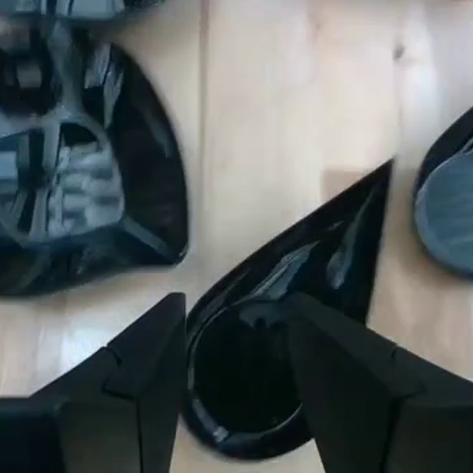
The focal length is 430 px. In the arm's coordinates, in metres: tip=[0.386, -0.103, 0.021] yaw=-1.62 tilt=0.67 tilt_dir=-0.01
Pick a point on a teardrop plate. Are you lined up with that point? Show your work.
Teardrop plate: at (247, 372)
Spot straight below the gripper: (236, 325)
Offset right in the image ≈ 0.004 m
Offset up in the image ≈ -0.014 m
Image right, in the arm's axes = (cos(yaw), sin(yaw)) = (cos(-1.62), sin(-1.62)) = (-0.049, -0.999)
Image up, in the arm's axes = (-sin(yaw), cos(yaw)) = (0.999, -0.049)
Move = offset right × image right + offset up × image up = 0.004 × (-0.049, -0.999) + (-0.014) × (0.999, -0.049) = (-0.014, -0.003) m
Target = tip + move = (0.386, -0.103) + (-0.014, -0.003) = (0.372, -0.106) m
Length of the move = √((-0.014)² + (-0.003)²) = 0.014 m
Lined up (within 0.02 m)? 0.014 < 0.02, so yes
